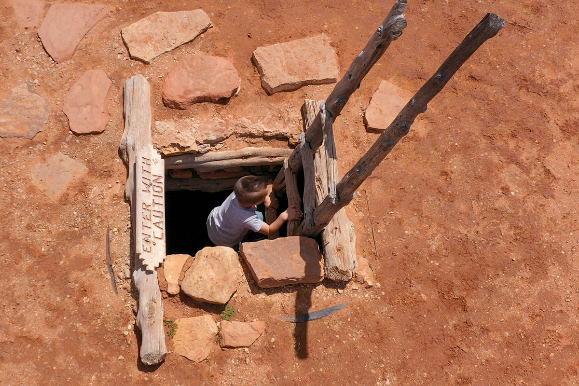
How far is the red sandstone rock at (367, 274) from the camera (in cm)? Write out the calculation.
Endpoints: (358, 256), (371, 287)
Real size: about 35.7 cm
Size in pixels = sqrt((371 - 358)^2 + (287 - 256)^2) = 34 px
Focal length: about 390 px
Distance = focal length * real size / size in pixels = 390 * 35.7 / 34 = 409.5 cm
